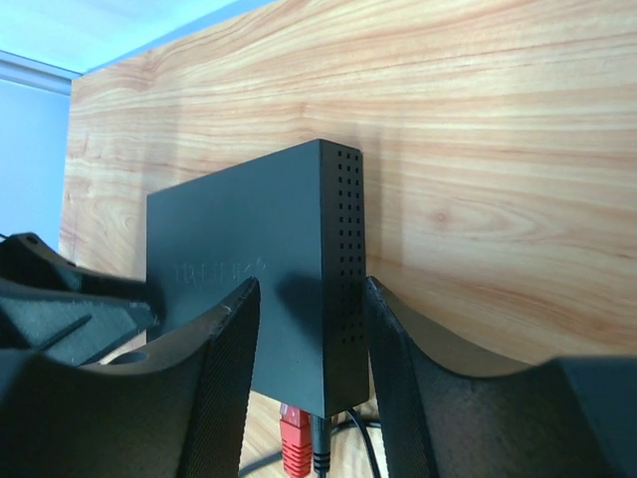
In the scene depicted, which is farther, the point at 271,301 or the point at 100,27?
the point at 100,27

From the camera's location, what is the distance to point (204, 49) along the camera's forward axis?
252 mm

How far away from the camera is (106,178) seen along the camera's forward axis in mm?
387

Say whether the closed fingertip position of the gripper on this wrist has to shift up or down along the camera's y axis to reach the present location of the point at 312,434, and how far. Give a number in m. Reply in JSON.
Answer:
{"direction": "down", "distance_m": 0.059}

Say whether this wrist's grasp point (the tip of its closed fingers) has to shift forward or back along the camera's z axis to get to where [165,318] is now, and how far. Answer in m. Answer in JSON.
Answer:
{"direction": "forward", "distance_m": 0.073}

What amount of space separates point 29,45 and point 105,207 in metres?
0.216

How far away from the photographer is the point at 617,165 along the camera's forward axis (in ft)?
0.317

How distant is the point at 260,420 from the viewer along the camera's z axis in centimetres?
19.9

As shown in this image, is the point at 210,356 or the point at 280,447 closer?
the point at 210,356

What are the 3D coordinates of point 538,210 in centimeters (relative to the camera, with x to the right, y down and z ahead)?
(6.4, -0.8, 10.9)

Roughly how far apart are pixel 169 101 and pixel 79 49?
7.86 inches

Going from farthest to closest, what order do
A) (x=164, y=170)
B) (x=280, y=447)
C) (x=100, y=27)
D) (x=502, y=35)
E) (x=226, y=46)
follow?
(x=100, y=27) → (x=164, y=170) → (x=226, y=46) → (x=280, y=447) → (x=502, y=35)

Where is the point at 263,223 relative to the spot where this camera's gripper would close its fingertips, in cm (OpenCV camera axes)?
(-2.0, -2.6, 1.1)

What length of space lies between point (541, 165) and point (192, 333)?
10.5 cm

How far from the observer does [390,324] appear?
10.1 centimetres

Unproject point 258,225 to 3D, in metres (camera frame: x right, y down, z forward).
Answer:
(-0.023, -0.005, 0.162)

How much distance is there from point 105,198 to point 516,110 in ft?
1.278

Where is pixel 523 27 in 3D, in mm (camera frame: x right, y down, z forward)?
(62, -62, 113)

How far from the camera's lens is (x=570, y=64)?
0.105m

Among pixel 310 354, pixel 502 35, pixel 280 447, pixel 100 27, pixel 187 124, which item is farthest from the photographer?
pixel 100 27

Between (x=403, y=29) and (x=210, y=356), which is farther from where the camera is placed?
(x=403, y=29)

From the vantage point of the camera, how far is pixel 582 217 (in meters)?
0.101

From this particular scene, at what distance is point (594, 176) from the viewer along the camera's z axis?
0.100m

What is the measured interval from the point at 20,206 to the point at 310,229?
1.891ft

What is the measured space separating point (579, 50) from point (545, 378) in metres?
0.103

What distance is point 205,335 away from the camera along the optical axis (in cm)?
9.1

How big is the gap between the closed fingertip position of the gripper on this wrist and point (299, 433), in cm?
5.8
